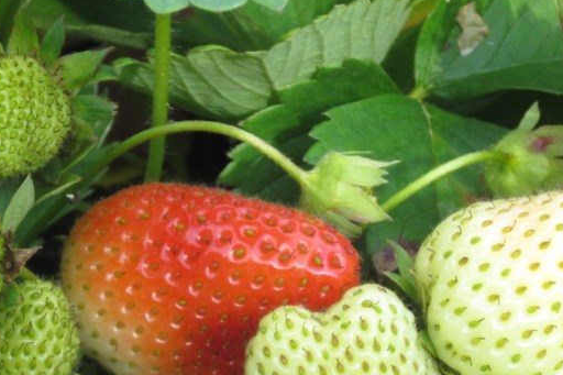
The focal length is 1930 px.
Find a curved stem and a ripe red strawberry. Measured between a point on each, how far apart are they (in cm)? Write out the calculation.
Curved stem: pixel (209, 129), depth ≈ 27.6 cm
Ripe red strawberry: pixel (194, 288), depth ≈ 26.7 cm
Offset across the image ≈ 2.3 cm
Depth offset = 27.6 - 26.7 = 0.9 cm
Distance = √(offset across the image² + depth offset²) = √(2.3² + 0.9²) = 2.5 cm
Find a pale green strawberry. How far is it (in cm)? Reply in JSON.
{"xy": [540, 288], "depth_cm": 25.1}
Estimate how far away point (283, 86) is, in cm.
29.3
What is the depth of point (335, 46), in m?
0.292
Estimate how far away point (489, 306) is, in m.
0.253
